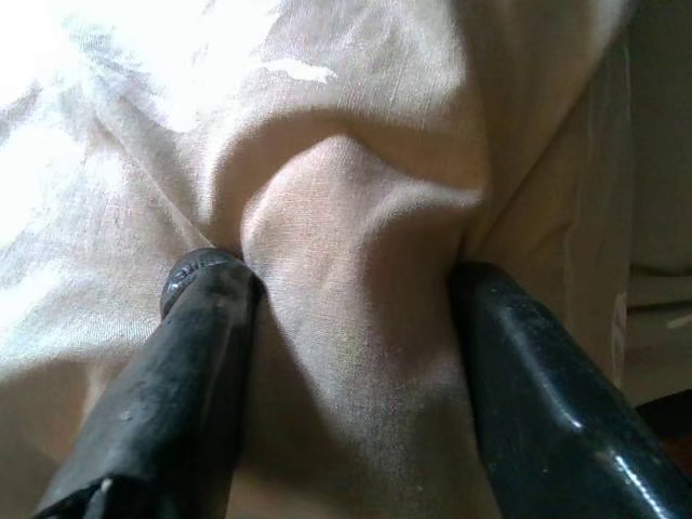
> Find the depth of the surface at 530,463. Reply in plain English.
In camera coordinates, the surface at 530,463 has a depth of 6.2 centimeters.
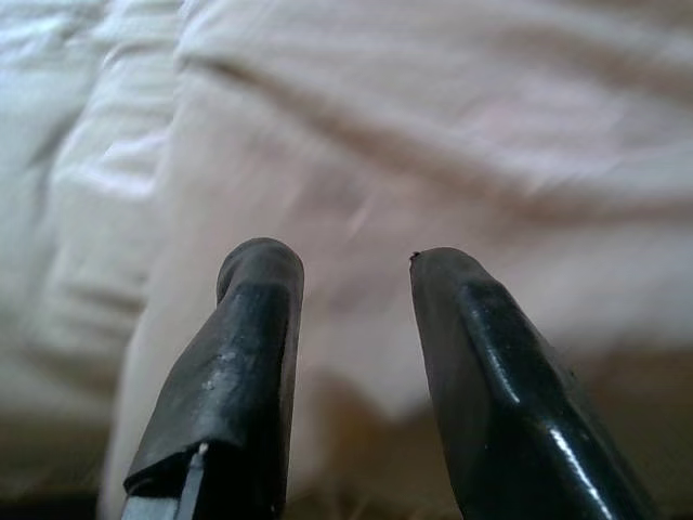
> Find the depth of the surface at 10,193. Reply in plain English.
In camera coordinates, the surface at 10,193 has a depth of 23.2 centimeters.
